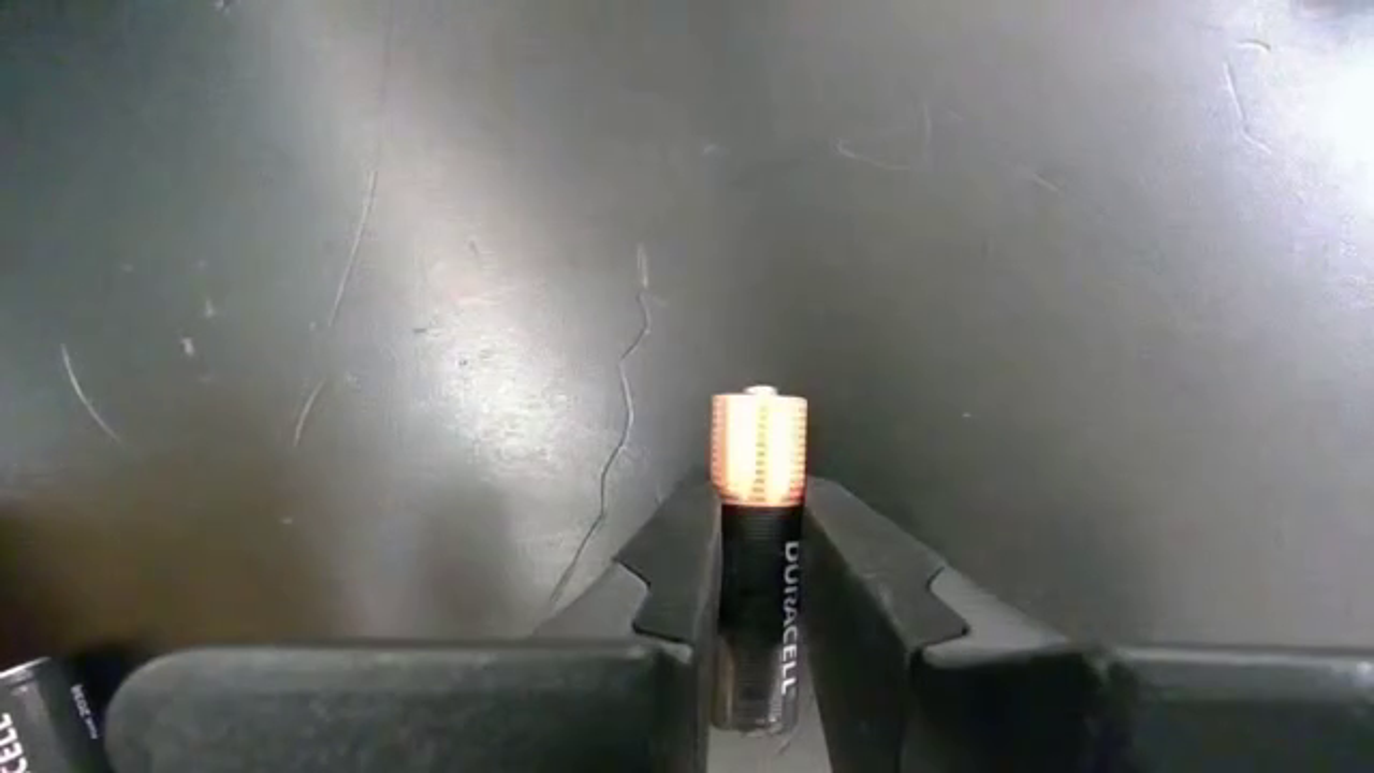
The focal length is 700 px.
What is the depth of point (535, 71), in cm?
10.3
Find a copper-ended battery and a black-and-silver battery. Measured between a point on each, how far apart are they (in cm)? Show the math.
Copper-ended battery: pixel (756, 417), depth ≈ 9.4 cm
Black-and-silver battery: pixel (50, 722), depth ≈ 10.2 cm
Gap in the image plane ≈ 11.3 cm
Depth gap = 10.2 − 9.4 = 0.8 cm
Straight-line distance = √(gap in the image plane² + depth gap²) = √(11.3² + 0.8²) = 11.3 cm
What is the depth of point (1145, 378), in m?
0.094
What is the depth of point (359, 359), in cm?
10.2
